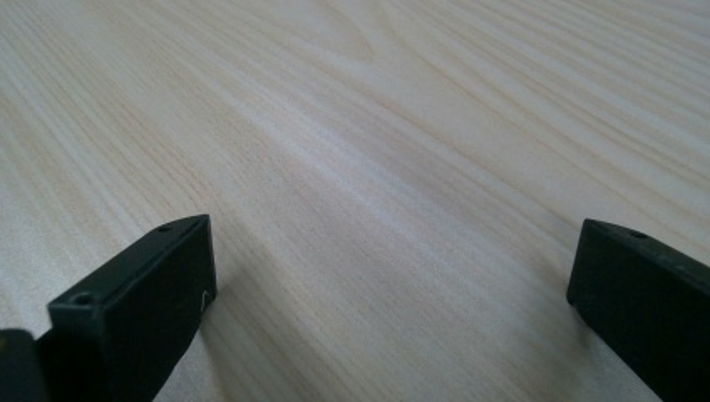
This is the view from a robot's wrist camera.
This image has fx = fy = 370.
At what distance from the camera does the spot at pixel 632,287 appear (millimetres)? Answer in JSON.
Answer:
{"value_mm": 68}
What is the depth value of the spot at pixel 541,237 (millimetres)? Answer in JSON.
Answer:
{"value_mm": 104}
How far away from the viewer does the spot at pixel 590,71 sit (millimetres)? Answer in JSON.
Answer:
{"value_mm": 133}
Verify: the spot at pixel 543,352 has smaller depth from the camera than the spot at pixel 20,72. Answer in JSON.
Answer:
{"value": true}
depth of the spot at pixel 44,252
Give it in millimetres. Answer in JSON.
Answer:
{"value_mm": 103}
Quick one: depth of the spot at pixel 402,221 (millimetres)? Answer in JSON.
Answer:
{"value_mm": 106}
